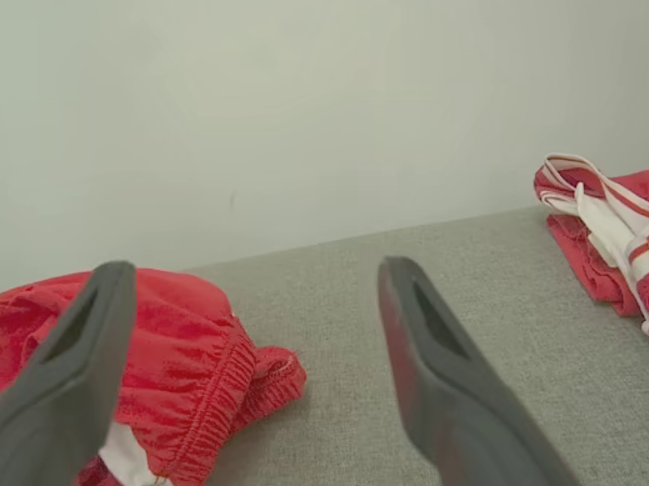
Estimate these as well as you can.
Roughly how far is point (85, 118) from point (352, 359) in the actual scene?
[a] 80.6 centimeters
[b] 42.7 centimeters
b
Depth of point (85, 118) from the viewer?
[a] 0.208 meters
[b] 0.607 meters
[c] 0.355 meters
b
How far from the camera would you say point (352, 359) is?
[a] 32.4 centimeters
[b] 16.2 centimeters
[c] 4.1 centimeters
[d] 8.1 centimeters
a
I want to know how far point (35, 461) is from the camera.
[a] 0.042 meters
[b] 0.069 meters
b
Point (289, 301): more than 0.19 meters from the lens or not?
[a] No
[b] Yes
b
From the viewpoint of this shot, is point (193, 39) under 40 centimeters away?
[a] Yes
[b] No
b
